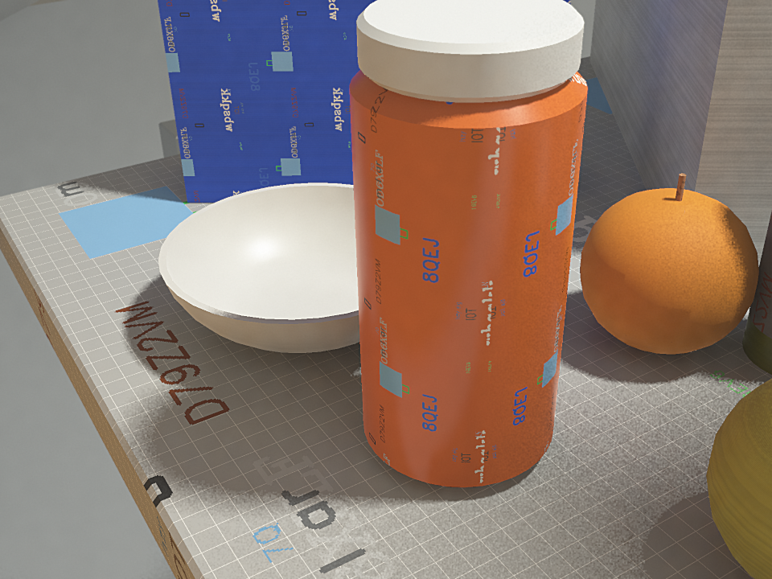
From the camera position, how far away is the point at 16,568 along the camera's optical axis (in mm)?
1460

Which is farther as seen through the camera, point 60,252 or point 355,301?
point 60,252

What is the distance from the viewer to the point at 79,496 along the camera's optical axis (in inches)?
62.73

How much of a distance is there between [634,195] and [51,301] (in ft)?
0.828

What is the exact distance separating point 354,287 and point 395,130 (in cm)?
17.0

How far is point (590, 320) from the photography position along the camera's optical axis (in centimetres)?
38.4

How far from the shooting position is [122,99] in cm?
328.3

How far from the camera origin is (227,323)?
334 mm

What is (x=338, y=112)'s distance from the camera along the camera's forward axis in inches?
17.91

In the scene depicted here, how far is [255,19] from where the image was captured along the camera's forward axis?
43.2cm

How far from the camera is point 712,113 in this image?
37.8cm

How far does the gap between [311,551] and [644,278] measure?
151 mm

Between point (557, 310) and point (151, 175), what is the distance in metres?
0.310

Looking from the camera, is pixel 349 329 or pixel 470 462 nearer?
pixel 470 462

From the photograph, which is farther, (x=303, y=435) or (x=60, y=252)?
(x=60, y=252)

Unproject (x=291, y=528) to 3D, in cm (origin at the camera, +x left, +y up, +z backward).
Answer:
(3.0, -7.5, -28.8)

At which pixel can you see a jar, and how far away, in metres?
(464,228), 0.244 metres

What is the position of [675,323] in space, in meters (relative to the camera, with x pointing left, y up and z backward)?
(-0.105, -0.012, -0.331)
